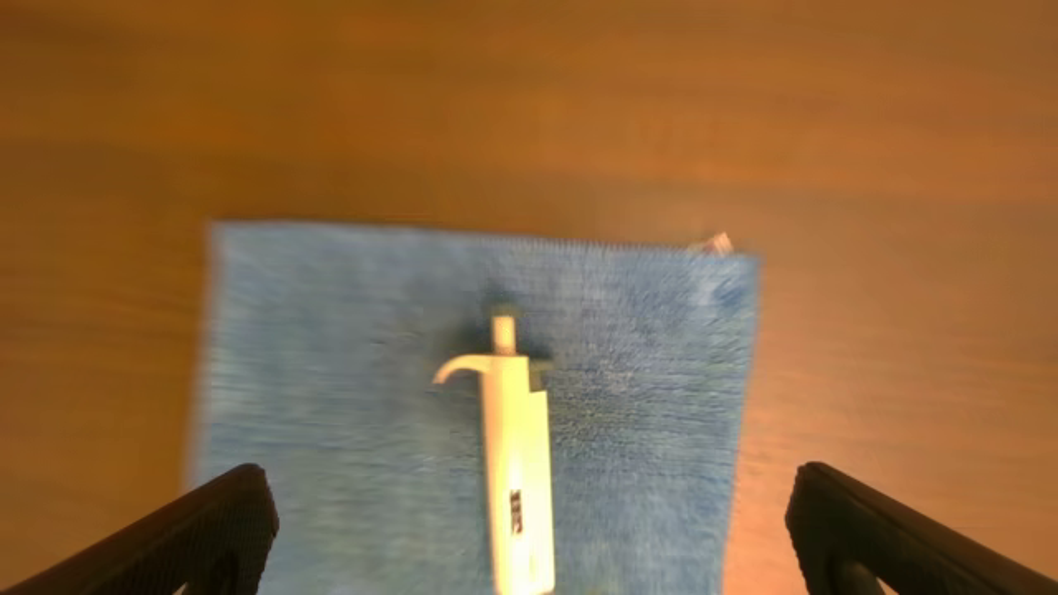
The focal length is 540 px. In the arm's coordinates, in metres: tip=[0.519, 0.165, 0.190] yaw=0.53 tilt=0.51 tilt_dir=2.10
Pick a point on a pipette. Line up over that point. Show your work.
Pipette: at (516, 455)
Going straight down, the gripper lands at: (541, 388)
Gap right in the picture: about -0.012 m
Gap up in the picture: about -0.032 m
Picture right, in the arm's axes = (cos(yaw), sin(yaw)) = (cos(0.53), sin(0.53)) = (0.863, 0.506)
Picture up, in the arm's axes = (-sin(yaw), cos(yaw)) = (-0.506, 0.863)
Move = gap right * picture right + gap up * picture up = -0.012 * (0.863, 0.506) + (-0.032) * (-0.506, 0.863) = (0.006, -0.034) m
Target = tip + move = (0.519, 0.165) + (0.006, -0.034) = (0.525, 0.131) m
Length of the move = sqrt(0.006^2 + (-0.034)^2) = 0.035 m
Lined up before moving (within 0.02 m)? 0.035 >= 0.02, so no
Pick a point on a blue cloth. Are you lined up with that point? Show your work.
Blue cloth: at (331, 364)
Going straight down, the gripper lands at: (541, 388)
Gap right in the picture: about -0.112 m
Gap up in the picture: about 0.009 m
Picture right, in the arm's axes = (cos(yaw), sin(yaw)) = (cos(0.53), sin(0.53)) = (0.863, 0.506)
Picture up, in the arm's axes = (-sin(yaw), cos(yaw)) = (-0.506, 0.863)
Move = gap right * picture right + gap up * picture up = -0.112 * (0.863, 0.506) + 0.009 * (-0.506, 0.863) = (-0.101, -0.049) m
Target = tip + move = (0.519, 0.165) + (-0.101, -0.049) = (0.418, 0.116) m
Length of the move = sqrt((-0.101)^2 + (-0.049)^2) = 0.112 m
Lined up (within 0.02 m)? 0.112 >= 0.02, so no
